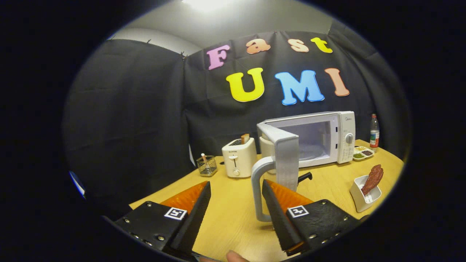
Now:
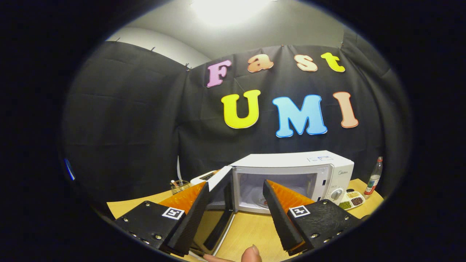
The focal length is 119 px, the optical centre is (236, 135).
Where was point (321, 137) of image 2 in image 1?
[320, 103]
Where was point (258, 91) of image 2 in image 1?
[261, 69]
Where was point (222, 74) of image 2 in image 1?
[223, 57]
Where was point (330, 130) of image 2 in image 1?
[326, 97]
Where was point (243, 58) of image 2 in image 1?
[240, 42]
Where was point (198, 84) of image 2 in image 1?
[199, 68]
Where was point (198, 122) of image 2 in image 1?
[206, 101]
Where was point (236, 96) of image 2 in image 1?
[240, 74]
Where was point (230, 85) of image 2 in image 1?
[232, 65]
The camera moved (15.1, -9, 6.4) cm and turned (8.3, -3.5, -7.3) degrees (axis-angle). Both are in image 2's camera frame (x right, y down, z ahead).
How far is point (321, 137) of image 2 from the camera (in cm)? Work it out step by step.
Same point in image 1: (320, 103)
Lens distortion: too large to triangulate
Estimated depth ≈ 60.2 cm
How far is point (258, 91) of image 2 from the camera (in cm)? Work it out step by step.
Same point in image 1: (261, 69)
Lens distortion: too large to triangulate
Estimated depth ≈ 80.5 cm
